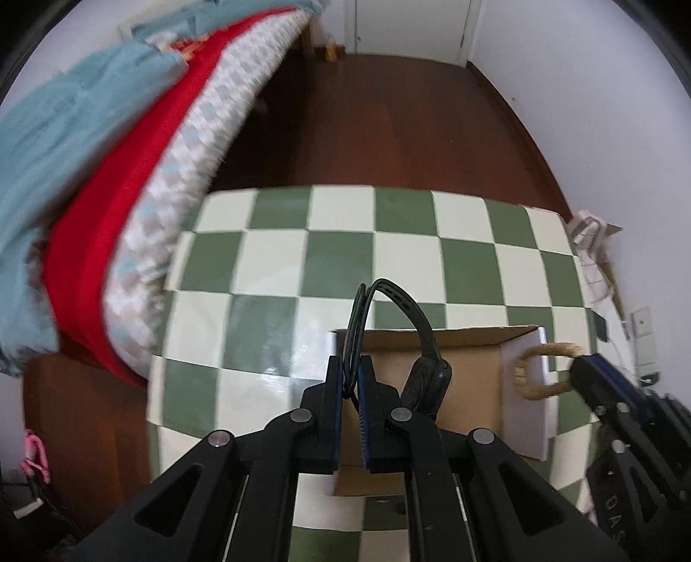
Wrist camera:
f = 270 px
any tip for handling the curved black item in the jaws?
grip gently, don't bend the band
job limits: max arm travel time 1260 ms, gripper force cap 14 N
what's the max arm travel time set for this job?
1260 ms
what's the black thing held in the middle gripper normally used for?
It looks like a headset, used for listening to audio.
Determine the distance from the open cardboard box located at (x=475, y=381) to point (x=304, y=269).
approx. 209 mm
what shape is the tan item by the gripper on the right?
a round ring
